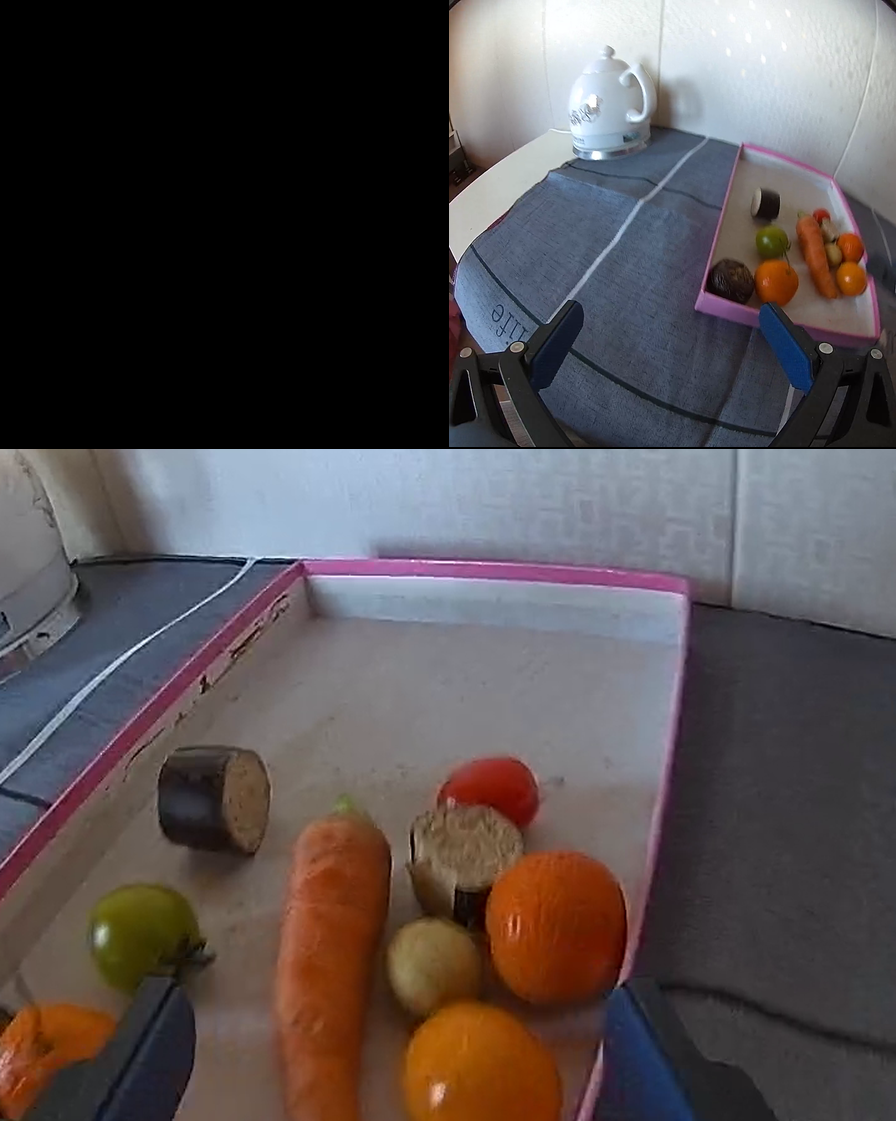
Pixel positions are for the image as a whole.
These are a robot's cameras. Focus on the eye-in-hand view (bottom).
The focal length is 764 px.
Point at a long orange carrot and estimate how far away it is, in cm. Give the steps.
Location: (331, 974)
Edge pixels: (273, 978), (371, 987)
Size in the image = √((371 - 273)² + (987 - 978)²) = 98 px
Real size ≈ 2.5 cm
Depth = focal length · real size / size in the image = 764 · 2.5 / 98 = 19.5 cm
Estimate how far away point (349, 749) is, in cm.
28.7
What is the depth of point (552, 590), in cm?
31.9
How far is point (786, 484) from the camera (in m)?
0.275
